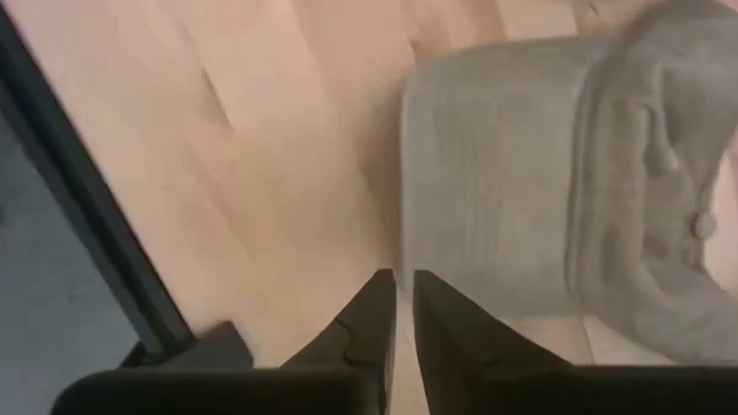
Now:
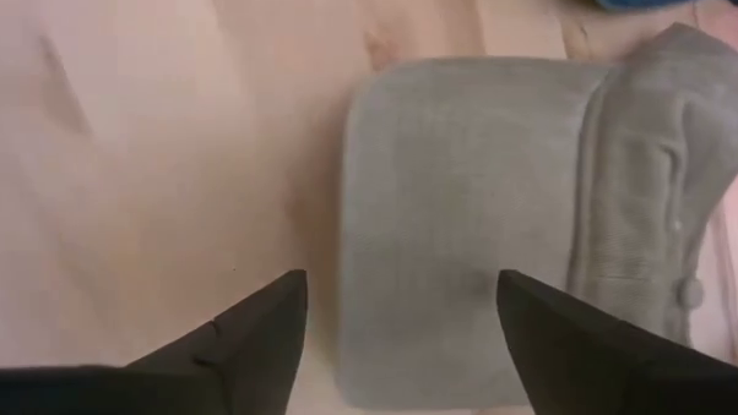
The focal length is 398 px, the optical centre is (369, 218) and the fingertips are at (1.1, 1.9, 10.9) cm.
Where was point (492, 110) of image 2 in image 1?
[507, 84]
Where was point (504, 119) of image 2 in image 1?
[516, 90]
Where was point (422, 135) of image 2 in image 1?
[456, 113]
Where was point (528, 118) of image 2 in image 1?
[536, 88]
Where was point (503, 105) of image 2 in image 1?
[515, 80]
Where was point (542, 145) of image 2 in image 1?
[548, 110]
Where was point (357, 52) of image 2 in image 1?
[404, 48]
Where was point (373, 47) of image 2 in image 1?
[416, 44]
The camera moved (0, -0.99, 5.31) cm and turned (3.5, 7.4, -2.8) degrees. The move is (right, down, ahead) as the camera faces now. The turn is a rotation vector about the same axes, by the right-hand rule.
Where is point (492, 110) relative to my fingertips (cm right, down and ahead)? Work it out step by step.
Same point in image 1: (507, 84)
Lens distortion: small
Without the rotation = (507, 84) rotated by (-3.5, -7.4, 2.8) degrees = (455, 120)
Shift in x = 455 - 492 = -37 px
Pixels from centre = 455 - 369 = 86 px
Depth = (focal length * move right - pixels from centre * move ahead) / shift = (398 * 0 - 86 * 5.31) / (-37) = (0 - 456.66) / (-37) = -456.66 / (-37) = 12.3 cm
Right of the camera = (x - centre x) * depth / focal length = (492 - 369) * 12.3 / 398 = 3.8 cm
Down from the camera = (y - centre y) * depth / focal length = (110 - 218) * 12.3 / 398 = -3.3 cm
Offset = (right, down, depth) - fingertips = (3.8, -3.3, 12.3) - (1.1, 1.9, 10.9) = (2.7, -5.2, 1.4) cm
Between the fingers? no
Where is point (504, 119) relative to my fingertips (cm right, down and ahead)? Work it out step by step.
Same point in image 1: (516, 90)
Lens distortion: small
Without the rotation = (516, 90) rotated by (-3.5, -7.4, 2.8) degrees = (463, 126)
Shift in x = 463 - 504 = -41 px
Pixels from centre = 463 - 369 = 94 px
Depth = (focal length * move right - pixels from centre * move ahead) / shift = (398 * 0 - 94 * 5.31) / (-41) = (0 - 499.14) / (-41) = -499.14 / (-41) = 12.2 cm
Right of the camera = (x - centre x) * depth / focal length = (504 - 369) * 12.2 / 398 = 4.1 cm
Down from the camera = (y - centre y) * depth / focal length = (119 - 218) * 12.2 / 398 = -3.0 cm
Offset = (right, down, depth) - fingertips = (4.1, -3.0, 12.2) - (1.1, 1.9, 10.9) = (3.0, -4.9, 1.3) cm
Between the fingers? no
